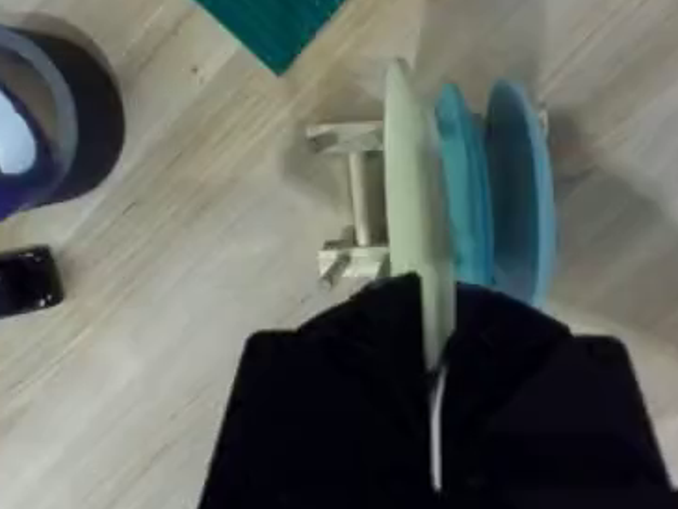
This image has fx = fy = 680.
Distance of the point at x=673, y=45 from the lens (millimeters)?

334 millimeters

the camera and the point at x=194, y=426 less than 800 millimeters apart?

Yes

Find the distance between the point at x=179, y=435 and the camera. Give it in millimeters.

426 millimeters

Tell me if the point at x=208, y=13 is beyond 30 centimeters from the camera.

Yes

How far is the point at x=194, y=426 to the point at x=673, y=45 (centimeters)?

34.7 centimeters

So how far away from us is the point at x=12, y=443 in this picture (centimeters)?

44.5 centimeters

